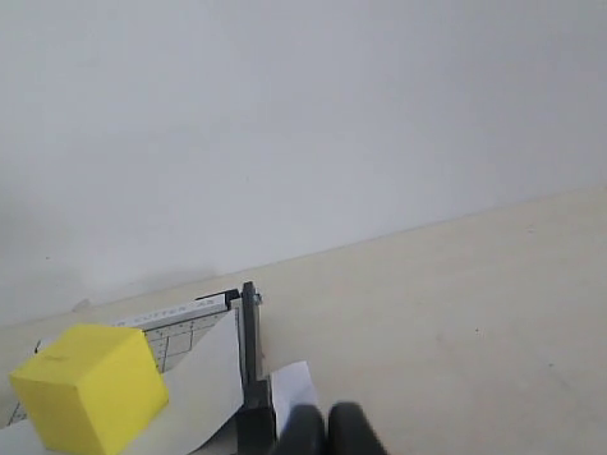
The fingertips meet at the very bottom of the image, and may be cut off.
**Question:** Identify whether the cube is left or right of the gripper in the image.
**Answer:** left

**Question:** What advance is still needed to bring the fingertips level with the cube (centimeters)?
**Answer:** 23.8

